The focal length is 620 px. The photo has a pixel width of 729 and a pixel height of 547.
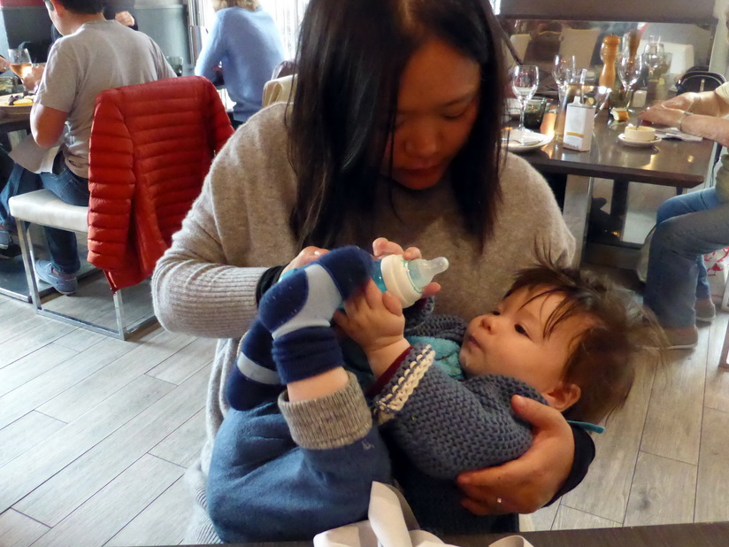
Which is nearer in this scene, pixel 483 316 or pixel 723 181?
pixel 483 316

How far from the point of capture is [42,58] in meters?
4.73

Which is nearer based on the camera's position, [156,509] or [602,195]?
[156,509]

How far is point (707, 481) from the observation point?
184 cm

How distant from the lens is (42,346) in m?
2.49

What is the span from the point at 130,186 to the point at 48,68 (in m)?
0.66

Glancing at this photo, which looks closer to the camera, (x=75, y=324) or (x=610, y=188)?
(x=75, y=324)

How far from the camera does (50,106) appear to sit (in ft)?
7.56

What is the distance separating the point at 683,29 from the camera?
3254mm

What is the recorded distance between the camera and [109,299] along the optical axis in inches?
113

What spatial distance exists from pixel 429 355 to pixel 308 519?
0.73 feet

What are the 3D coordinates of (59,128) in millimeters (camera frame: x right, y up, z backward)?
(-1176, 559, -2373)

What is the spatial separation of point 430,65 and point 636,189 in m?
2.86

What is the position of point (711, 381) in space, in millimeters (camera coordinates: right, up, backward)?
(1301, -405, -2312)

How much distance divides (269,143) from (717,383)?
208 cm

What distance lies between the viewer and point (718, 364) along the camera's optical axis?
2412 mm

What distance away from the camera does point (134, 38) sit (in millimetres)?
2516

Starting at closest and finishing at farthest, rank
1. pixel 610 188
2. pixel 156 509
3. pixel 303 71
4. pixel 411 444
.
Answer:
pixel 411 444 < pixel 303 71 < pixel 156 509 < pixel 610 188

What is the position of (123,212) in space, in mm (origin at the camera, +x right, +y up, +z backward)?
(-816, 206, -2086)

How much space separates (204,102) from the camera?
2.21 m

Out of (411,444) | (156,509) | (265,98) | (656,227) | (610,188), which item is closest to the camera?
(411,444)

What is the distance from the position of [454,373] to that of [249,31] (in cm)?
318

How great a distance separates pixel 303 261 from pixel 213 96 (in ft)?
5.54
